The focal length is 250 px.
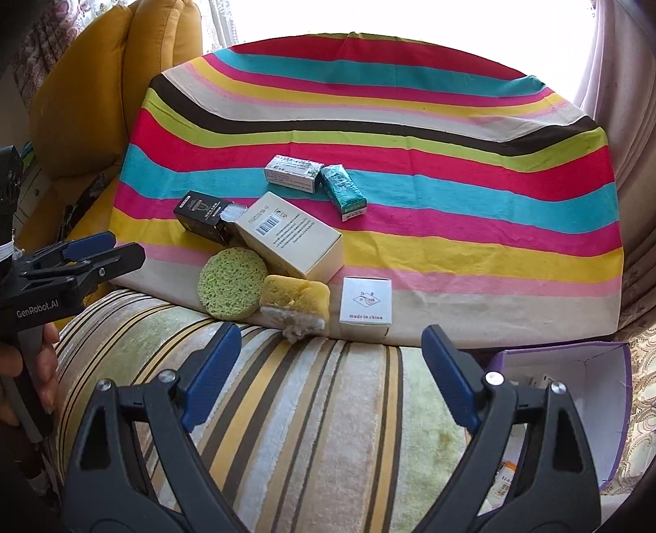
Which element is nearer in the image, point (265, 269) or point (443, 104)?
point (265, 269)

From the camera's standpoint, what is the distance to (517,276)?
0.237 m

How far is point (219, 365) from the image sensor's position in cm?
8.8

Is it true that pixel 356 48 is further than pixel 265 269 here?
Yes

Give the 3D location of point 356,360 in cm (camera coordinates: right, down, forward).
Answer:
(1.8, 7.7, 17.3)

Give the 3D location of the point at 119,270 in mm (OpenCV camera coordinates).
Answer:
(-138, 10, 121)

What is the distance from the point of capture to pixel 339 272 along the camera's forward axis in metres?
0.253

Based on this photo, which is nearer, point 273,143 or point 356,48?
point 273,143

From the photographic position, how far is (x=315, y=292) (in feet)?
0.566

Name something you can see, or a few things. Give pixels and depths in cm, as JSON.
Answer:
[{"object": "barcode label", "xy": [267, 225], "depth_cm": 22.5}]

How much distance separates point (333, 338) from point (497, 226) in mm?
247

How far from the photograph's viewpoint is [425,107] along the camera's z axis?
0.455 m

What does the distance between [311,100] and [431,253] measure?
0.424 meters

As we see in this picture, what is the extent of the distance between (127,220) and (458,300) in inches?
18.66

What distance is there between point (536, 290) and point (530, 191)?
19.1 cm

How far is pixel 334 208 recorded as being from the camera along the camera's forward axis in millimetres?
298

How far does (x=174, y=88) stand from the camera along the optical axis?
33.6 cm

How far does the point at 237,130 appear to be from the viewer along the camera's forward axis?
420 millimetres
